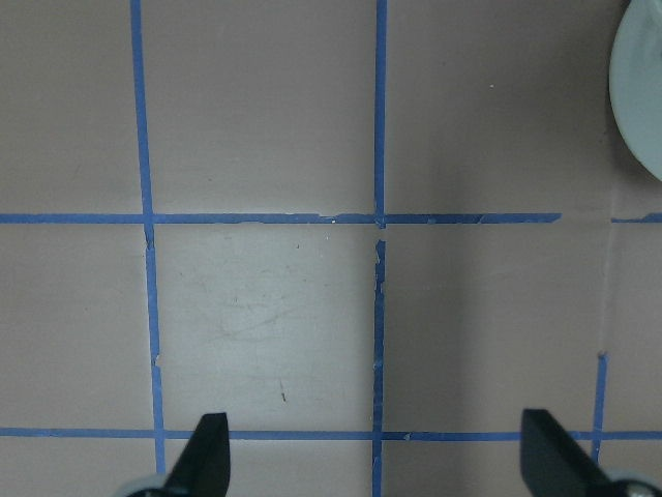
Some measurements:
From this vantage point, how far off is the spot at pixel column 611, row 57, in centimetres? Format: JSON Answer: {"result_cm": 43.8}
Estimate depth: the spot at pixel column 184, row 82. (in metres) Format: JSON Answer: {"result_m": 0.470}
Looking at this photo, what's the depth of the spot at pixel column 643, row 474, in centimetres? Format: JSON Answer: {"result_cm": 52.5}
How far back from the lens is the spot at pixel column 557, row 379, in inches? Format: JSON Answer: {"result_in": 20.1}
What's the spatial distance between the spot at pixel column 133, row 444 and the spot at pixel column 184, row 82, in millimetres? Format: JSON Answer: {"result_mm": 390}
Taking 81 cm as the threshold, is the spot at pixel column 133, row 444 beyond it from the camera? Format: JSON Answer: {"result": false}
